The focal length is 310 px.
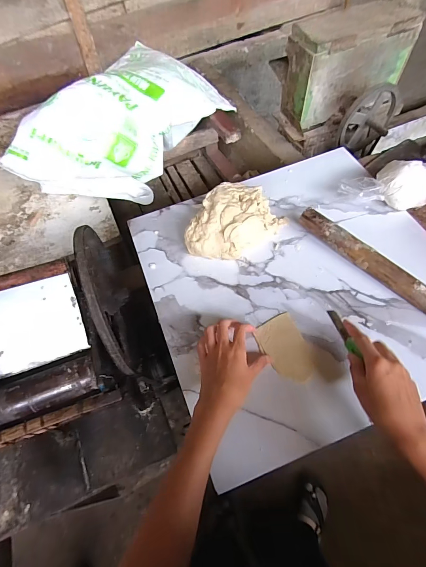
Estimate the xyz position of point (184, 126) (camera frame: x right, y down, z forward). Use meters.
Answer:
(-0.091, -0.502, 1.011)

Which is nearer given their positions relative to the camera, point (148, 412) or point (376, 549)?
point (148, 412)

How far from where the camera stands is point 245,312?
1.680 ft

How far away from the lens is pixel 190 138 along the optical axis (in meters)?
1.11

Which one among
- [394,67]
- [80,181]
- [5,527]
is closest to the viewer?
[5,527]

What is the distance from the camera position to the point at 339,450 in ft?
3.93

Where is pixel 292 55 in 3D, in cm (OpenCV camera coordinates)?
(22.3, -63.8, 88.3)

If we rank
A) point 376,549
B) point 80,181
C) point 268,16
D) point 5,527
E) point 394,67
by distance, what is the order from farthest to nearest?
point 268,16, point 376,549, point 394,67, point 80,181, point 5,527

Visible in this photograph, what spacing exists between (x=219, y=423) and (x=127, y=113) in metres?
0.88

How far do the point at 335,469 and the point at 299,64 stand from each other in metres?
1.38

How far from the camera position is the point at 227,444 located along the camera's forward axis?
1.374 ft

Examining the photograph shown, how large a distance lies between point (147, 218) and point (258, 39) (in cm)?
141.0

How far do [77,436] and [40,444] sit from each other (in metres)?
0.07

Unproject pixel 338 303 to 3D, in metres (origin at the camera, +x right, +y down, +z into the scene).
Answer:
(0.202, 0.033, 0.506)

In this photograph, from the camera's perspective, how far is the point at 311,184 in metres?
0.63

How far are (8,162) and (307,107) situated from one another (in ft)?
2.88

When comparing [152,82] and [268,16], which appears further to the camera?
[268,16]

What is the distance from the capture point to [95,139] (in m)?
0.92

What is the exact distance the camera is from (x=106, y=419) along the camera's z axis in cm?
65.1

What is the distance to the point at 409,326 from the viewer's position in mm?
476

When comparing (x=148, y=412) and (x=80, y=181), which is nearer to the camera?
(x=148, y=412)

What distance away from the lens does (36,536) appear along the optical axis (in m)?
1.01

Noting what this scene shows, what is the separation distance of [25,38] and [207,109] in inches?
28.76
